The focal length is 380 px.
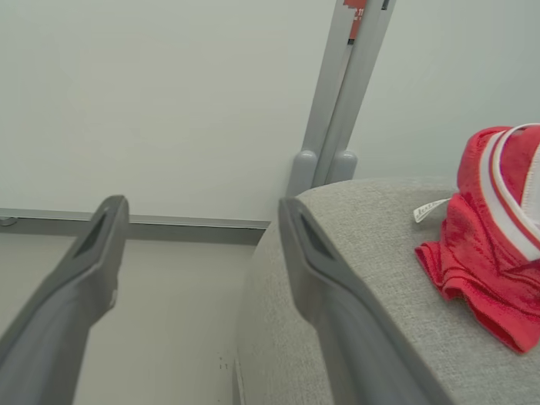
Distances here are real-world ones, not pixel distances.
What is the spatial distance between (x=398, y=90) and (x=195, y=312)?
1.591ft

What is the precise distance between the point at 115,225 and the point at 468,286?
0.235 metres

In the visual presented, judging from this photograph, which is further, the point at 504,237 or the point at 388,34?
the point at 388,34

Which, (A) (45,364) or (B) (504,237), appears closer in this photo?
(A) (45,364)

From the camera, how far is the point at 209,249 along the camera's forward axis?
761 mm

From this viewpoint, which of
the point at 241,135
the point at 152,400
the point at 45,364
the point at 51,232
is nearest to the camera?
the point at 45,364

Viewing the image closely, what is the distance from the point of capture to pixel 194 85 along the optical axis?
565mm

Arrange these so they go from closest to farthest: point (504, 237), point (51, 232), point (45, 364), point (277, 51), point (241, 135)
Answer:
point (45, 364) → point (504, 237) → point (277, 51) → point (241, 135) → point (51, 232)

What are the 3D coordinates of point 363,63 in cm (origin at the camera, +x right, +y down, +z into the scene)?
(13.9, -21.2, 60.3)

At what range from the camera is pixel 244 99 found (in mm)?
594

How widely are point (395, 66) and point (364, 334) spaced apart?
611 millimetres

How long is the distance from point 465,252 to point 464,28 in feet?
1.511

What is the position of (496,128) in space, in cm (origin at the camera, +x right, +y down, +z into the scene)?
(16.1, -5.4, 30.6)

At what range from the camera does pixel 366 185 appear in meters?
0.402

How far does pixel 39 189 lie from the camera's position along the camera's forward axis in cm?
61.8

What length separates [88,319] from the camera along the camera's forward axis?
0.080 m

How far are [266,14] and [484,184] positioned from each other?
0.381m

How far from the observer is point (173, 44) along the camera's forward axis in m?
0.523

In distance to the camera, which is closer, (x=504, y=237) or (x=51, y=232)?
(x=504, y=237)

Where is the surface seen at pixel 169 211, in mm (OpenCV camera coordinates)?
(-187, 18, 693)

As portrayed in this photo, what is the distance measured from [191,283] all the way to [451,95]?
531 millimetres

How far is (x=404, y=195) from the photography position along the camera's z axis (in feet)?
1.240

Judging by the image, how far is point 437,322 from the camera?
26.4cm
